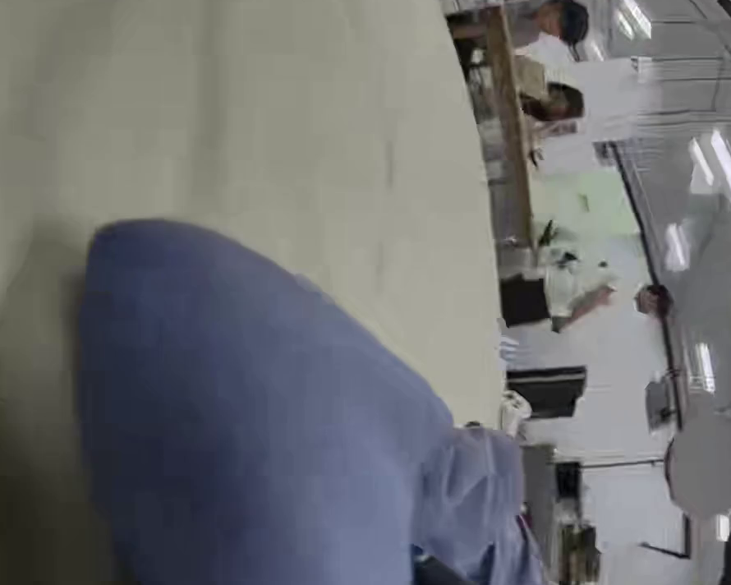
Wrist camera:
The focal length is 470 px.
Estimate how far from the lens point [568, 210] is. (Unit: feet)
roughly 17.4 feet

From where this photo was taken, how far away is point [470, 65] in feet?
roughly 7.5 feet

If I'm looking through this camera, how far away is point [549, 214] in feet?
roughly 17.5 feet

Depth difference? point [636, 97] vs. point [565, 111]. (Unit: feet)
roughly 11.3 feet

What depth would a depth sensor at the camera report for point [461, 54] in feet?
roughly 7.3 feet

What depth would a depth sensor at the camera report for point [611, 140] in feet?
roughly 22.0 feet

